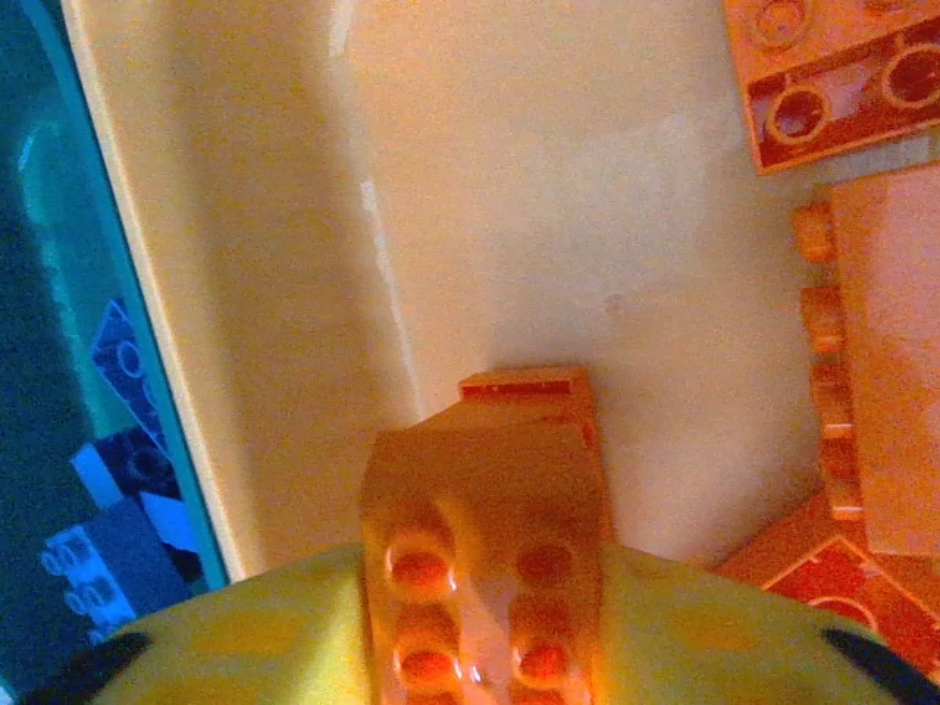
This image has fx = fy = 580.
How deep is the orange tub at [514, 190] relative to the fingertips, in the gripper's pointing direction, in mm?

About 76 mm.

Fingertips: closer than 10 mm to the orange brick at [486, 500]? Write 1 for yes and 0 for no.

0

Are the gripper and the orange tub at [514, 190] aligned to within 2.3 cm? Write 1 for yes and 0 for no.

0

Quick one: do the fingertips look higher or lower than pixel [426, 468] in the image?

Lower.

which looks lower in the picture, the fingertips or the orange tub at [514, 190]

The fingertips.

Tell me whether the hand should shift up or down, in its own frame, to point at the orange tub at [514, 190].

Up.

